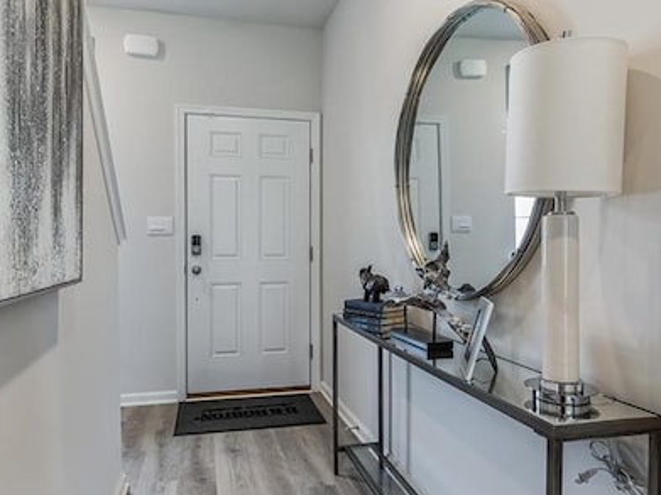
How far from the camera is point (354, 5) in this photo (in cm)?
300

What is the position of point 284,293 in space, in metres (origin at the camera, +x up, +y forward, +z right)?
(-0.34, 3.73, -0.34)

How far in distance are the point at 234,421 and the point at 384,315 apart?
152 cm

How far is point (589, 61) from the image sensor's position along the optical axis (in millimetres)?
1009

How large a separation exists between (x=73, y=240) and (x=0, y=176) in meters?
0.42

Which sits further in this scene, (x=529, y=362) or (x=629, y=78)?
(x=529, y=362)

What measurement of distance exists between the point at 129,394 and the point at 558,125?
10.8 ft

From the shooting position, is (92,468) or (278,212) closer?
(92,468)

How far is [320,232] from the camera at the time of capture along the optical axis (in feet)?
12.3

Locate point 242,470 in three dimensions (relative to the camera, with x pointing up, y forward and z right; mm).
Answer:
(-1105, 2474, -438)

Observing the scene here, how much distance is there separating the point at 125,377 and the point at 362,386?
170cm

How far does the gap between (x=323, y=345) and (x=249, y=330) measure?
559mm

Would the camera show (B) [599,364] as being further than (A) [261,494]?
No

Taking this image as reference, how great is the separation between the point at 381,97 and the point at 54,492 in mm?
2160

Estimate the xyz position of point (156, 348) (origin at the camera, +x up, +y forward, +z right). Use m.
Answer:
(-0.71, 3.50, -1.23)

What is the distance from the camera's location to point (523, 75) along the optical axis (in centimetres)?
107

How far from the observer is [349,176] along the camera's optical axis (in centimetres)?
314

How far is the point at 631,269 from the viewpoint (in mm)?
1136

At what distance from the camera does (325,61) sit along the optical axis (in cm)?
369

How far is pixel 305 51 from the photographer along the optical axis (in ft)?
12.3

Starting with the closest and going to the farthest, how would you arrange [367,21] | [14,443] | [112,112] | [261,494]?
[14,443] < [261,494] < [367,21] < [112,112]

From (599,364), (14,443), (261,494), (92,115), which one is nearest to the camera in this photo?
(14,443)

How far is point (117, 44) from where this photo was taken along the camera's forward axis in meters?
3.37
